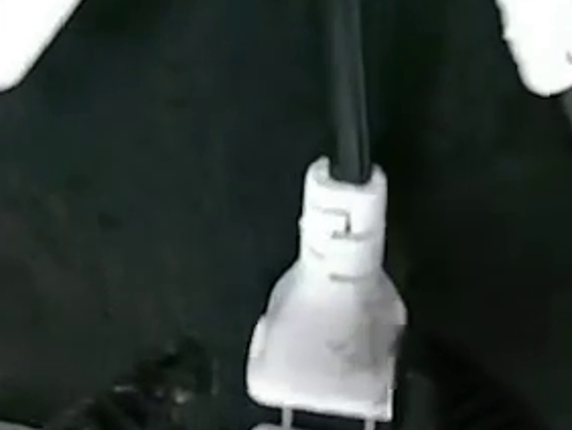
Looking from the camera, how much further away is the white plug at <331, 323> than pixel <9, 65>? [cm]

2.3

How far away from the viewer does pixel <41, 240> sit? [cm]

13.8

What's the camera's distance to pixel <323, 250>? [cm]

11.8

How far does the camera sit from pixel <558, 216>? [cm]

12.0

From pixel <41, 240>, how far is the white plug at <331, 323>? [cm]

4.7

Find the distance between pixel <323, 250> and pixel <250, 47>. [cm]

2.7

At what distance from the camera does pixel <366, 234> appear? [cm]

11.8

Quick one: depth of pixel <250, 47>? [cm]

11.4

